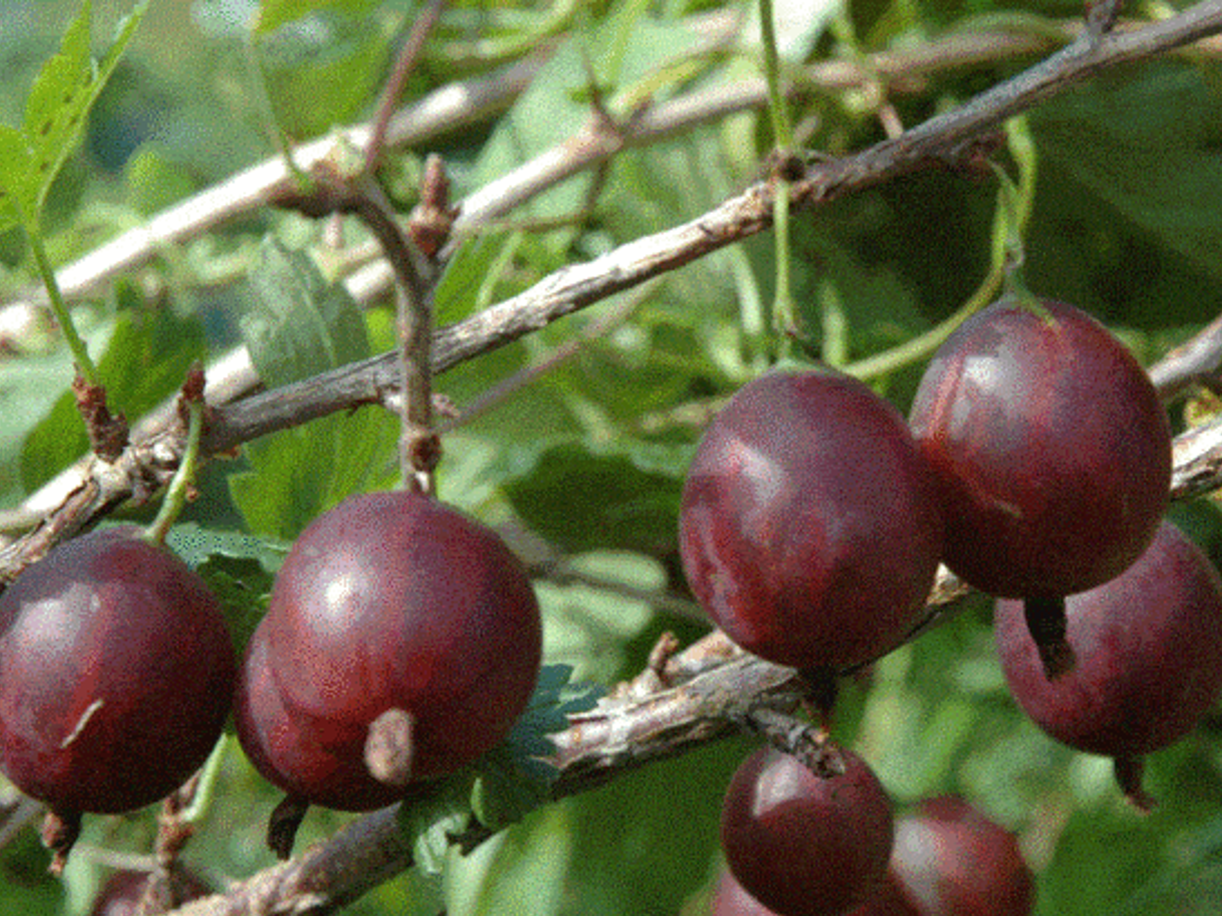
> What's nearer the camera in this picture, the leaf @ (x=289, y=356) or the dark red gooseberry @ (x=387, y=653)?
The dark red gooseberry
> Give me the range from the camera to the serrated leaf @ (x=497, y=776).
17.0 centimetres
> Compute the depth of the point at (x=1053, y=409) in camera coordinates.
15.3 centimetres
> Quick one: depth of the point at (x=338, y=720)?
14.8 centimetres
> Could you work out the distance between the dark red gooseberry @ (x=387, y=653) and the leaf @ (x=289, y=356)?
4.4 centimetres
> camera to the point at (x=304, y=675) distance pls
14.8 centimetres
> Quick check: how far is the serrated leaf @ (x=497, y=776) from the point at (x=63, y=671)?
3.0 centimetres
